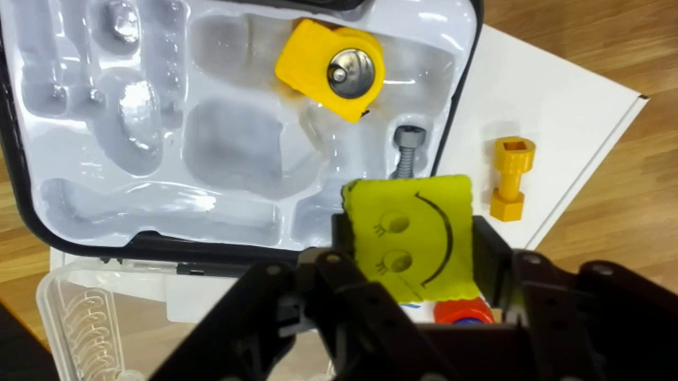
the yellow block located at x=313, y=63 camera depth	234 mm
the yellow block located at x=313, y=63 / the yellow duster located at x=410, y=223 distance	127 mm
farther object (the point at x=197, y=205 | the yellow duster located at x=410, y=223)	the point at x=197, y=205
